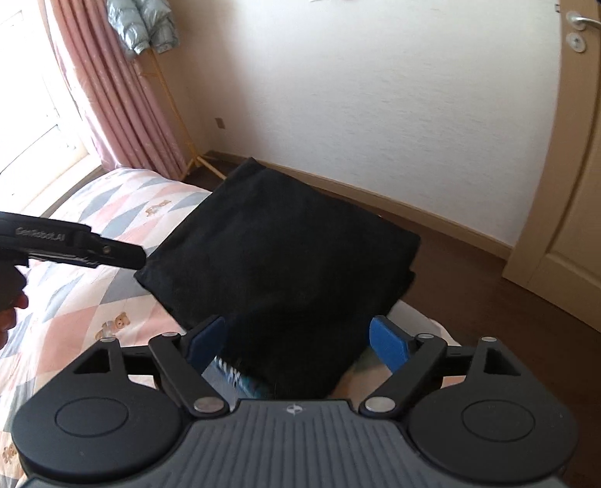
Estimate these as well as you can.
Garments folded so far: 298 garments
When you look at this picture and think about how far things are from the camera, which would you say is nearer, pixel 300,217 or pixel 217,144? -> Pixel 300,217, by the look of it.
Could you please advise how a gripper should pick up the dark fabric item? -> Pinch an edge and lift gently.
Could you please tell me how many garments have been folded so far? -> So far, 298 garments have been folded.
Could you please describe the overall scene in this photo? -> A black piece of fabric lies over a bed with pastel checked bedding decorated with teddy bears. Behind it are a pink curtain by a bright window, a light blue puffy garment on a wooden stand, a white wall and part of a door. Black gripper parts with blue pads are visible in the foreground.
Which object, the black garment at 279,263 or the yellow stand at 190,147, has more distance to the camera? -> The yellow stand is further.
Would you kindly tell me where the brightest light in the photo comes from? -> The window on the left.
